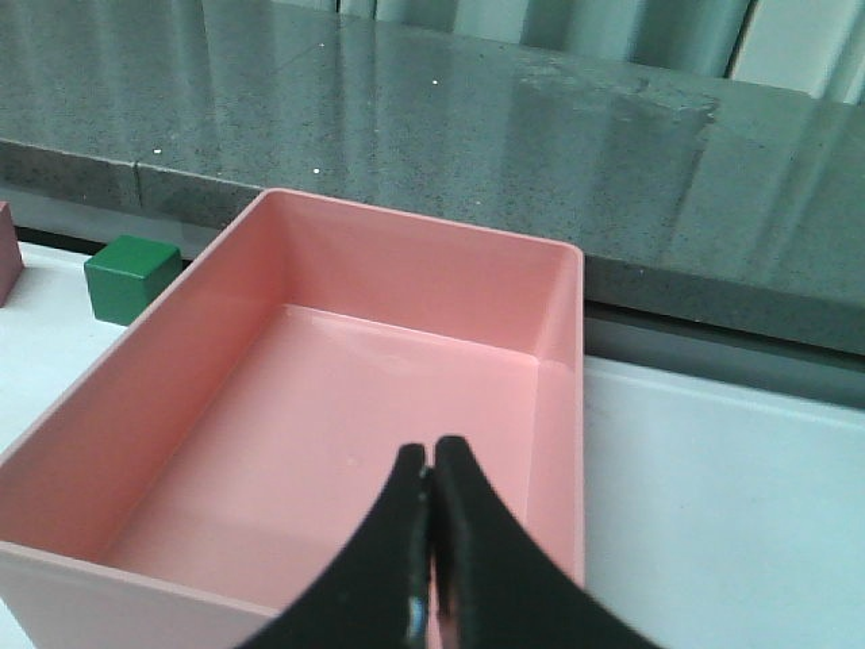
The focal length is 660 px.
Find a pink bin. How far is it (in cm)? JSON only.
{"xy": [187, 487], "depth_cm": 39.0}
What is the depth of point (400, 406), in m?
0.467
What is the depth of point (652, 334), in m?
0.536
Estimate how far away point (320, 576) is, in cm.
7.4
